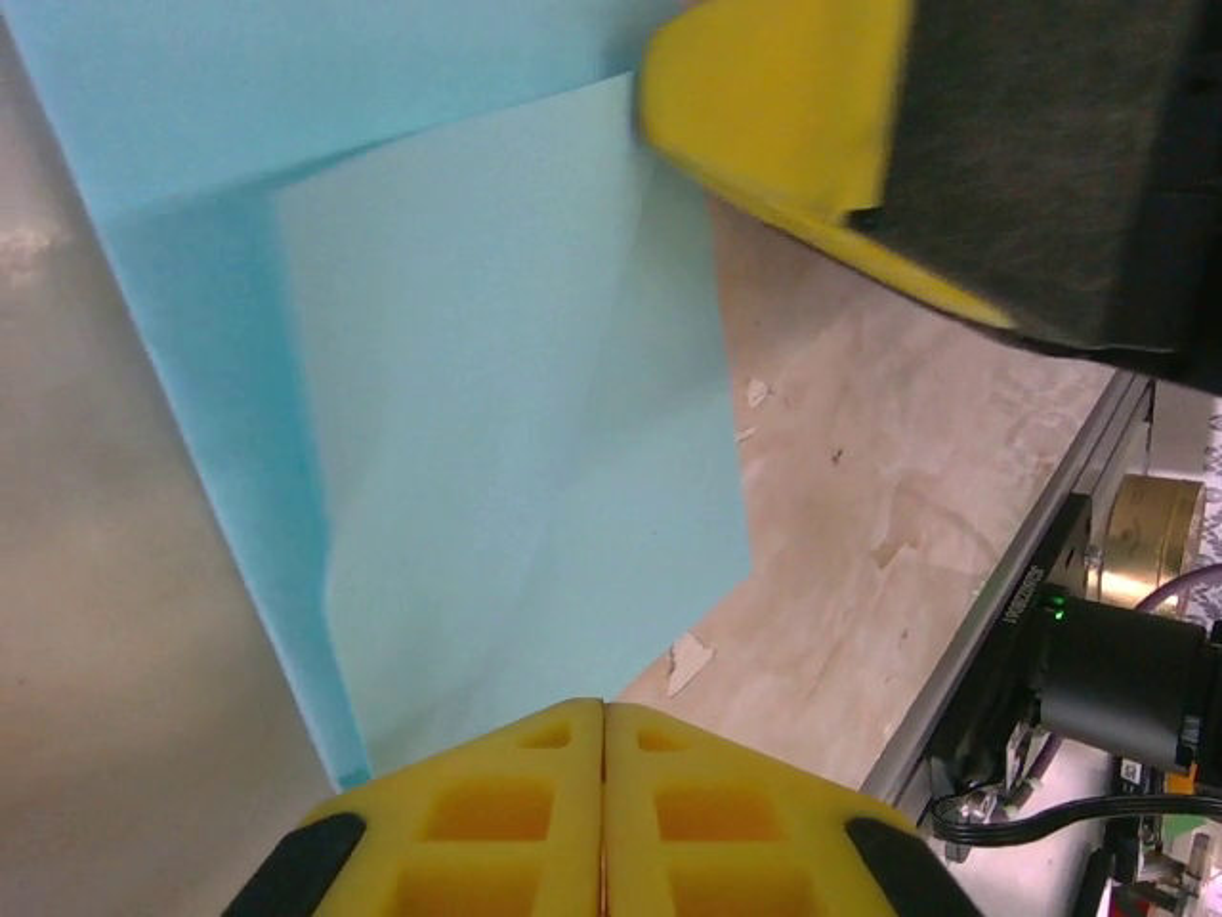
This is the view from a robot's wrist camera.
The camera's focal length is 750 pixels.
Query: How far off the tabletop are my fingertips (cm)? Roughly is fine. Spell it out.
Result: three centimetres
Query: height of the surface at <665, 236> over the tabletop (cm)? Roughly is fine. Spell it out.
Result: zero centimetres
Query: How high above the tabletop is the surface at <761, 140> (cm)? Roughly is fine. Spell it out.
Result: three centimetres
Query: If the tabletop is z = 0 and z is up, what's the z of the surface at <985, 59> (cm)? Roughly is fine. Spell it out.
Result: five centimetres
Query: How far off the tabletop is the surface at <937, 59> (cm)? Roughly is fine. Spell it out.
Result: five centimetres
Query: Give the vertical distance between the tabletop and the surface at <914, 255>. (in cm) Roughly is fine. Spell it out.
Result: five centimetres
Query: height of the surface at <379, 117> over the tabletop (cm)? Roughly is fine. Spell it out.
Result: zero centimetres
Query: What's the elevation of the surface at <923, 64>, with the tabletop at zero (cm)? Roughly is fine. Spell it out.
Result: five centimetres
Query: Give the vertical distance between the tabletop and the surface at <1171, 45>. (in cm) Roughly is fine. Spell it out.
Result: seven centimetres
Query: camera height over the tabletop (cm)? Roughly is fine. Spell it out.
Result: nine centimetres
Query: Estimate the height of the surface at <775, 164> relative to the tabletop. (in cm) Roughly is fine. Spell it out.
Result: three centimetres
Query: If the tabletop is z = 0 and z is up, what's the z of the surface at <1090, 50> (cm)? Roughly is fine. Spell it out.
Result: six centimetres
